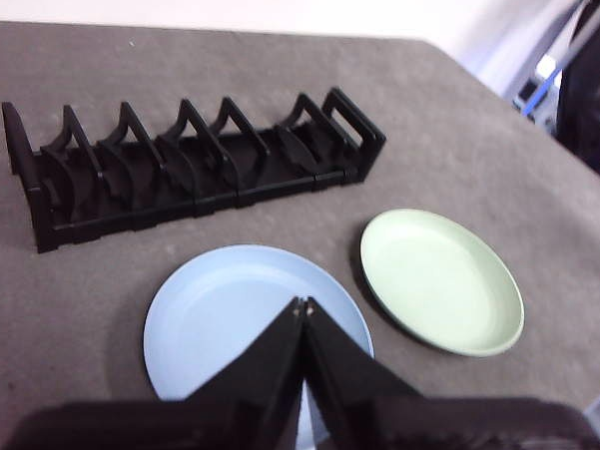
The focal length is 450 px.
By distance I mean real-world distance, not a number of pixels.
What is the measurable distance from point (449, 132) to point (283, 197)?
1.352 ft

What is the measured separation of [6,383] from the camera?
0.330 meters

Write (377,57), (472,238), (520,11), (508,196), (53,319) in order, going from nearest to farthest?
(53,319) → (472,238) → (508,196) → (377,57) → (520,11)

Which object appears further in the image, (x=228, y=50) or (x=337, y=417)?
(x=228, y=50)

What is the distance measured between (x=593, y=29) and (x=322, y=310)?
1.386 m

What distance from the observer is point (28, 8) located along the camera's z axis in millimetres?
630

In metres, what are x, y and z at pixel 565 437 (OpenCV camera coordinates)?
(0.031, 0.024, 0.052)

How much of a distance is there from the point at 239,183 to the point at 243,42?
0.400 meters

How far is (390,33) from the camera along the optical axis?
1.062 meters

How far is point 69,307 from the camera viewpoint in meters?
0.382

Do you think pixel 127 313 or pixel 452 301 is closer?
pixel 127 313

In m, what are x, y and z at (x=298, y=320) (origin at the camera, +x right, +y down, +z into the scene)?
(0.000, 0.024, 0.113)

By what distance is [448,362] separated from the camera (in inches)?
18.31

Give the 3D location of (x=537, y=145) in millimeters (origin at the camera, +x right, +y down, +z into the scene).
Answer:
(469, -158, 895)

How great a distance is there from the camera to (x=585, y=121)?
1445mm

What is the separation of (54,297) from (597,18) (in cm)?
135.6

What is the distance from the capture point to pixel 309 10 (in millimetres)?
891

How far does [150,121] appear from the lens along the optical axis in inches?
22.54

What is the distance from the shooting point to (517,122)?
93.9 centimetres

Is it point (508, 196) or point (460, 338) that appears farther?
point (508, 196)

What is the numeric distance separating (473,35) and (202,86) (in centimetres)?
90.3

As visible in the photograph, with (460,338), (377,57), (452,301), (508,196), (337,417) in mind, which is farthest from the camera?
(377,57)

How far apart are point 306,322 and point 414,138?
2.296 ft
